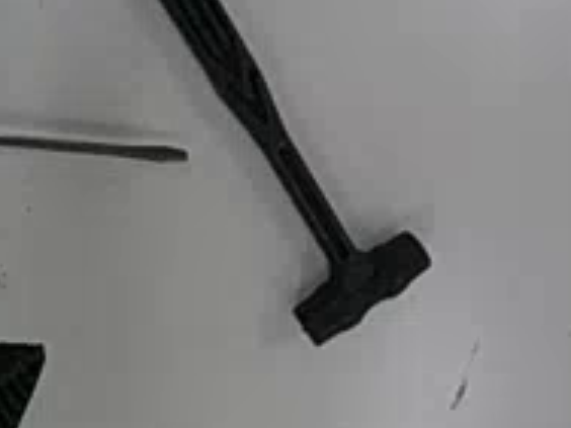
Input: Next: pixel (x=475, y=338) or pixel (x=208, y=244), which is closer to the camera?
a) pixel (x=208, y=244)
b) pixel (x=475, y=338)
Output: a)
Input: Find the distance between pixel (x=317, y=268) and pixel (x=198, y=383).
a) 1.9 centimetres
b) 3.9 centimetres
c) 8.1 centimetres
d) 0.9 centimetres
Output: c)
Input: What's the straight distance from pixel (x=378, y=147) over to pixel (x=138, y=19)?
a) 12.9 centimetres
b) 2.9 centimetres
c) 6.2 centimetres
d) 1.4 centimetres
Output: a)
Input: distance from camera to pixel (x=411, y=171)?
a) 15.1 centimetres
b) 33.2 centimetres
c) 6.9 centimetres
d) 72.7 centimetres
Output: b)
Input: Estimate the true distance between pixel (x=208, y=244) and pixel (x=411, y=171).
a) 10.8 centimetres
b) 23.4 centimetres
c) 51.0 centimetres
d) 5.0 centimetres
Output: a)
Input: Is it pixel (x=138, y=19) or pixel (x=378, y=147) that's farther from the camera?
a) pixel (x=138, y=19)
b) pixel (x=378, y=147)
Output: b)
